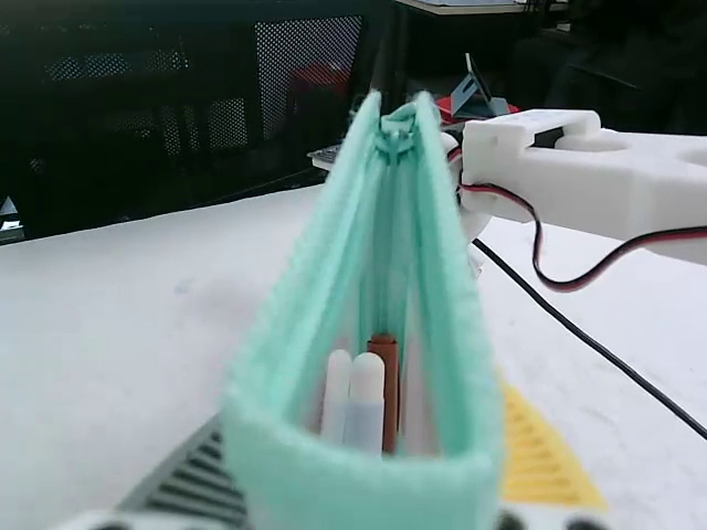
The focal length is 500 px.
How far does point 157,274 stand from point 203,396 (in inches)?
5.38

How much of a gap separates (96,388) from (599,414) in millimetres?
318

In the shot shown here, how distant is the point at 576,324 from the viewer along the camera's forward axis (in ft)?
1.271

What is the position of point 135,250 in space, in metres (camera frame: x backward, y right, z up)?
(-0.429, -0.189, 0.014)

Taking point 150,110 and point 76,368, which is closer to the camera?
point 76,368

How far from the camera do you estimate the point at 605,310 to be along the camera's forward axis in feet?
1.316

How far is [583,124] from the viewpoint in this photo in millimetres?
218

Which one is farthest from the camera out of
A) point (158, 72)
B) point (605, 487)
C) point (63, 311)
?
point (158, 72)

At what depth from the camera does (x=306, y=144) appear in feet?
2.345

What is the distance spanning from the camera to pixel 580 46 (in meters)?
1.491

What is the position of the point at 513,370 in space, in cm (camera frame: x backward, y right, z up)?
(-34.4, 10.9, -7.2)

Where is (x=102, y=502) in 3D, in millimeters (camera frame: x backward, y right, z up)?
(-257, -130, -122)

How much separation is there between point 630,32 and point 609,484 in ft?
4.746

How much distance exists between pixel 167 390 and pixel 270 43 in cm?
43.7

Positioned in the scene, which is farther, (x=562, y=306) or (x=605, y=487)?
(x=562, y=306)

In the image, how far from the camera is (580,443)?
300 millimetres

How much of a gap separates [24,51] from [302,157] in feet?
1.154

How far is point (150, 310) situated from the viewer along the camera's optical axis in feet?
1.217

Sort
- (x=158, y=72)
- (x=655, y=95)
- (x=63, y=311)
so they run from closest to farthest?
(x=63, y=311) → (x=158, y=72) → (x=655, y=95)

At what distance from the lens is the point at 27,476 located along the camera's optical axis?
0.875 feet

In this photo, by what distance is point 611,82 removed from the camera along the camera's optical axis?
1404 mm

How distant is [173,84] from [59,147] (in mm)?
141

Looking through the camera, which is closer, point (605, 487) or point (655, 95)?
point (605, 487)
